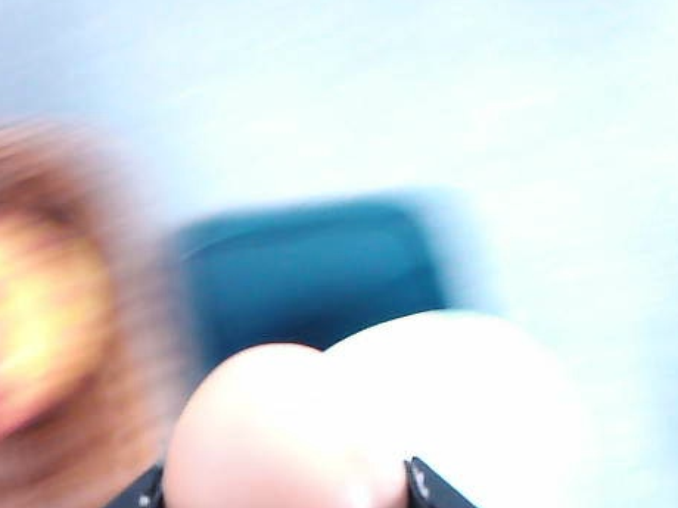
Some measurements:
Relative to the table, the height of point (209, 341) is 0.0 cm.
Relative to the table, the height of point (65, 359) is 5.5 cm.
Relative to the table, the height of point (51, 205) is 5.7 cm.
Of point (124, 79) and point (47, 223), point (47, 223) is higher.
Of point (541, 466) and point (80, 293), point (541, 466) is lower.
